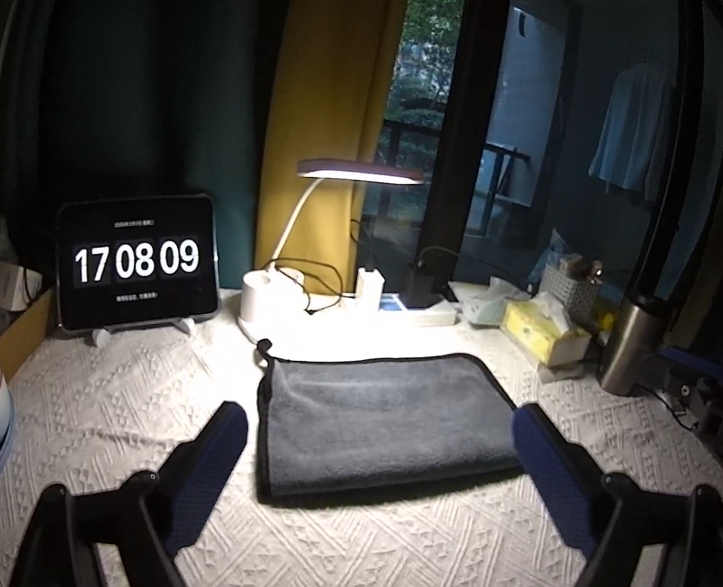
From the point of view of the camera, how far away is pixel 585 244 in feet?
6.271

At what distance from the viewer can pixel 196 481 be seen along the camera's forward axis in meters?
0.077

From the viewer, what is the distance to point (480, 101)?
59.6 centimetres

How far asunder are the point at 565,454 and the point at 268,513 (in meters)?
0.260

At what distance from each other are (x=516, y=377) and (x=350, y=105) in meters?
0.461

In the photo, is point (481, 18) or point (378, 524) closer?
point (378, 524)

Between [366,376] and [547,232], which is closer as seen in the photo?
[366,376]

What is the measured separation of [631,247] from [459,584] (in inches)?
79.61

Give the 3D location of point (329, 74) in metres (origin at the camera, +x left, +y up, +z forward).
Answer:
(0.046, 0.294, 0.412)

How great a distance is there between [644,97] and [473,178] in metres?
1.620

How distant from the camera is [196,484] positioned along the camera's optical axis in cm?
7.7

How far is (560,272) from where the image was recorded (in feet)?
1.987

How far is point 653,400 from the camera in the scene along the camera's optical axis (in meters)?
0.437

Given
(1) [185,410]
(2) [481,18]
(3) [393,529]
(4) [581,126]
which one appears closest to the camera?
(3) [393,529]

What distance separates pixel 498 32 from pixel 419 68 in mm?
188

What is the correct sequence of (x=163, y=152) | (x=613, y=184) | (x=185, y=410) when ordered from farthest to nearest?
(x=613, y=184)
(x=163, y=152)
(x=185, y=410)

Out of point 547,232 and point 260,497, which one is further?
point 547,232

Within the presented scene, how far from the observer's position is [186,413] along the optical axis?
0.332 m

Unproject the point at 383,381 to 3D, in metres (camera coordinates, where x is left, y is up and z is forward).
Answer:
(-0.026, -0.107, 0.423)

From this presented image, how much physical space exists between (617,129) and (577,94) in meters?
0.504

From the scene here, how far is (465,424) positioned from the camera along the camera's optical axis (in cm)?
36.0

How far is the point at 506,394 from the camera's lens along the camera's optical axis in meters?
0.423

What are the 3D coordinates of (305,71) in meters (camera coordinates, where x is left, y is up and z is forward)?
(0.077, 0.296, 0.405)
